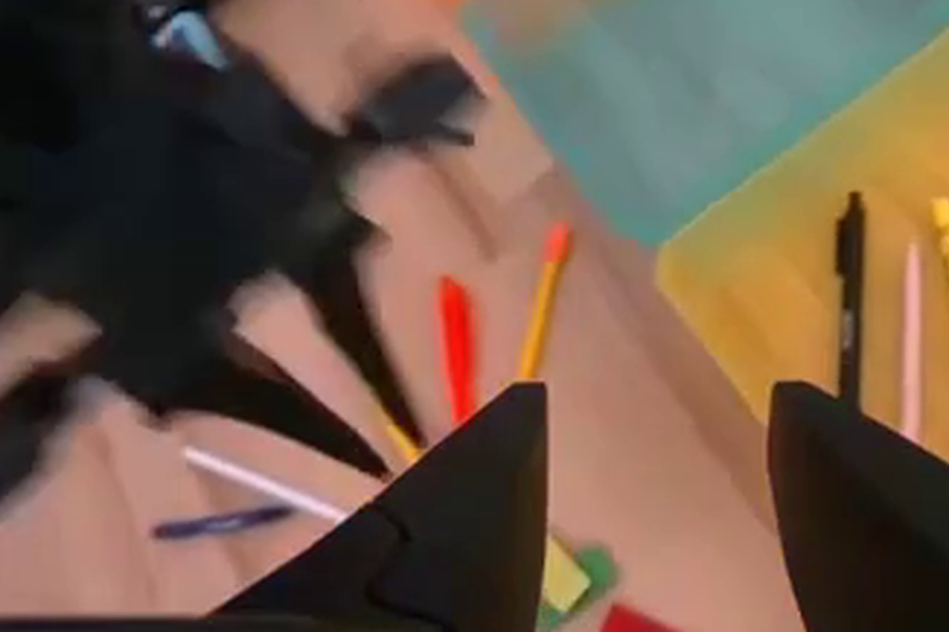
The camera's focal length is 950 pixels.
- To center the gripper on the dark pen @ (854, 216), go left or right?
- Right!
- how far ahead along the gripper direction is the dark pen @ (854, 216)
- About 34.5cm, forward only.
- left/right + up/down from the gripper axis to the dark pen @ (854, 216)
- Move the gripper 12.1cm right and 9.1cm down.
